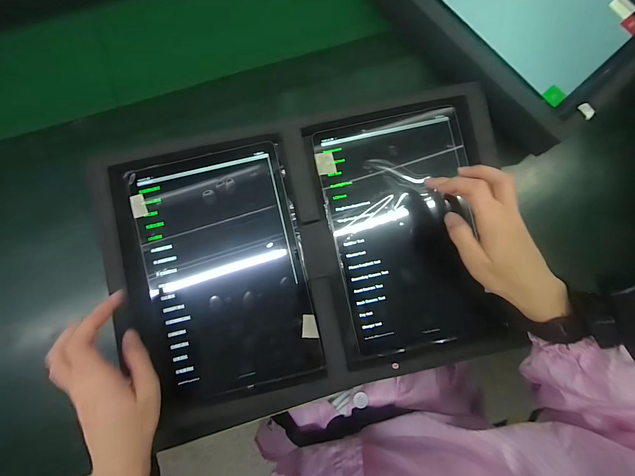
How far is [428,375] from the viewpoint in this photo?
1.416 ft

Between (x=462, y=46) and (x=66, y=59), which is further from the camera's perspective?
(x=66, y=59)

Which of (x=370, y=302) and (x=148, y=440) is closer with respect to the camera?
(x=148, y=440)

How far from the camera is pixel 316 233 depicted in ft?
1.133

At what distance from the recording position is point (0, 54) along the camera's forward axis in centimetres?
58.5

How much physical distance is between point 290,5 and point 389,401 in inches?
23.19

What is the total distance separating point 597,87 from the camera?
1.078 feet

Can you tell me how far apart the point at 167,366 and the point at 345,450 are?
20.3cm

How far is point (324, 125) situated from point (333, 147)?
0.085 feet

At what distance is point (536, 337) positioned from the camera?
290 mm

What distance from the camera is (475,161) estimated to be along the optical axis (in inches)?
13.42

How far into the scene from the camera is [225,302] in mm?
336

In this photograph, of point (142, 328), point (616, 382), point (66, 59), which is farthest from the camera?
point (66, 59)

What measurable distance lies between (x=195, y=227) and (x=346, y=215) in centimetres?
16.9

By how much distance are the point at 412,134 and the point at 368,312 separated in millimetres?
206

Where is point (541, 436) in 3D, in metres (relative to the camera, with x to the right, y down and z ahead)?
(0.181, 0.160, 0.248)

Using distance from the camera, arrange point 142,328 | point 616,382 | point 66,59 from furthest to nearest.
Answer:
point 66,59, point 142,328, point 616,382

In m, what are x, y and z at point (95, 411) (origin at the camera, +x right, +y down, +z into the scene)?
(-0.182, 0.142, 0.252)

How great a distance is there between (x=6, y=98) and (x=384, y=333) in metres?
0.818

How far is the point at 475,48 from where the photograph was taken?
335 mm

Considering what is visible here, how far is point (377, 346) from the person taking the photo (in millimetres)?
338

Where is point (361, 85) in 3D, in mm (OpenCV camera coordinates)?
(50, -176, 356)

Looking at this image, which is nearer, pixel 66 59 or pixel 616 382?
pixel 616 382
